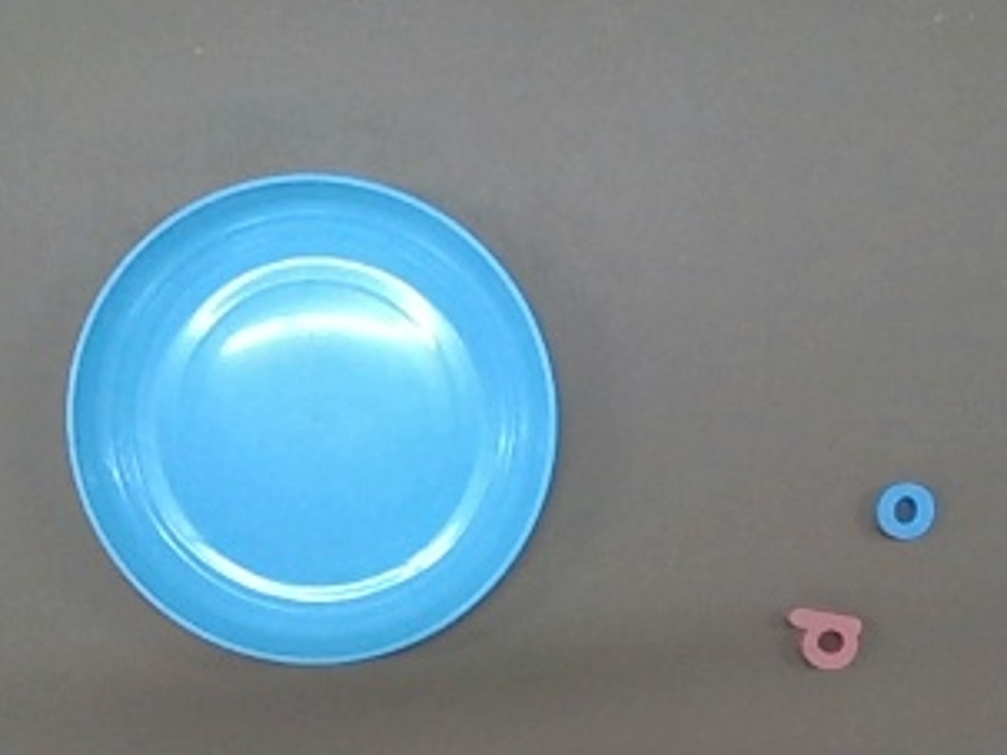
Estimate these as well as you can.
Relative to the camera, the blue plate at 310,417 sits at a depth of 539 millimetres.
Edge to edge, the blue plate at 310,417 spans 197 millimetres.
